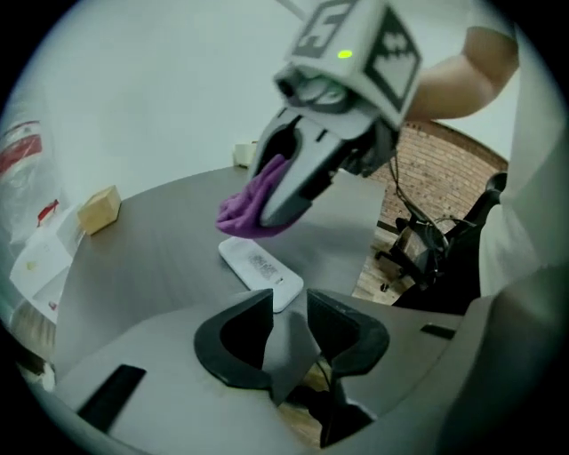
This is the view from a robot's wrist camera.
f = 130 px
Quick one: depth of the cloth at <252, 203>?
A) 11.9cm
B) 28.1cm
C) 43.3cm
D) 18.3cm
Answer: A
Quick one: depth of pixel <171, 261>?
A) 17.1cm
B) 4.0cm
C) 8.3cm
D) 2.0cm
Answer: A
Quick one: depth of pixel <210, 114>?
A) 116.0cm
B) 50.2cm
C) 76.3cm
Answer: B
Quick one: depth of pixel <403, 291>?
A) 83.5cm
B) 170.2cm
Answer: A
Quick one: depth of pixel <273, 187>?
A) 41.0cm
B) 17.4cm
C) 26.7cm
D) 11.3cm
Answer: D
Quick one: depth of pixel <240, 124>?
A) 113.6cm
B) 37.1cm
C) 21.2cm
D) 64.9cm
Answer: D
